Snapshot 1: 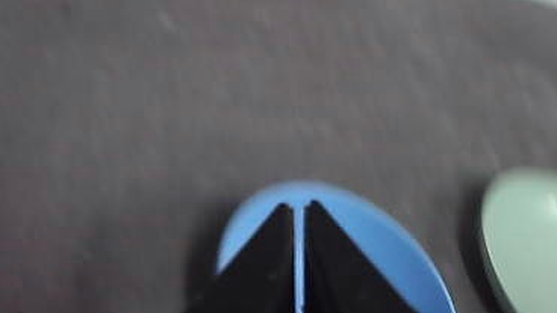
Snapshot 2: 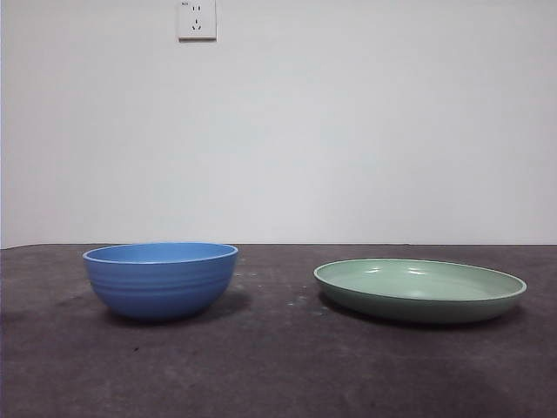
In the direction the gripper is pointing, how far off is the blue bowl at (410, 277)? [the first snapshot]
The blue bowl at (410, 277): 219 millimetres.
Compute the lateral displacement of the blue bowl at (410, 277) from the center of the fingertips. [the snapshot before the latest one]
62 millimetres right, more or less.
